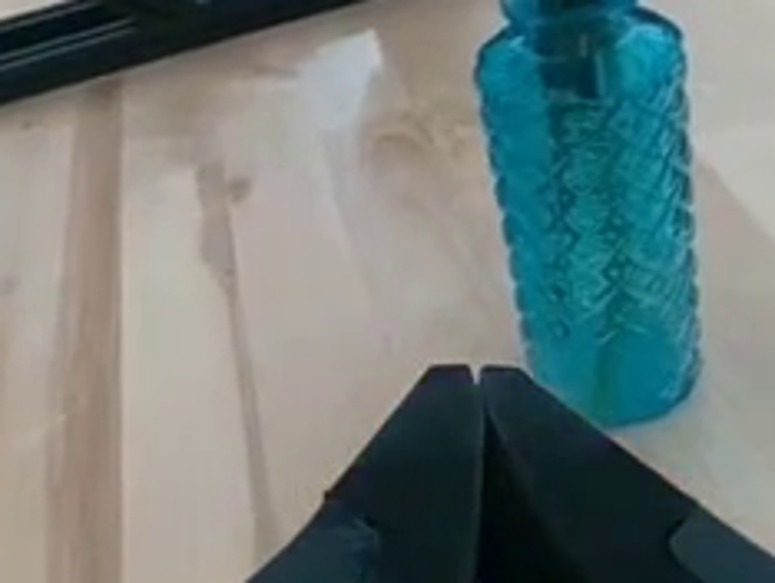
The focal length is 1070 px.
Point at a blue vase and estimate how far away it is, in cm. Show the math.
Pixel: (584, 107)
Edges: (498, 202), (690, 190)
Size in pixels = sqrt((690 - 498)^2 + (202 - 190)^2) = 192 px
Real size ≈ 4.8 cm
Depth = focal length * real size / size in pixels = 1070 * 4.8 / 192 = 26.8 cm
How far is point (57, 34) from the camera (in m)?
0.62
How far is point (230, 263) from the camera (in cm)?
42.4
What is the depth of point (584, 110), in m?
0.25
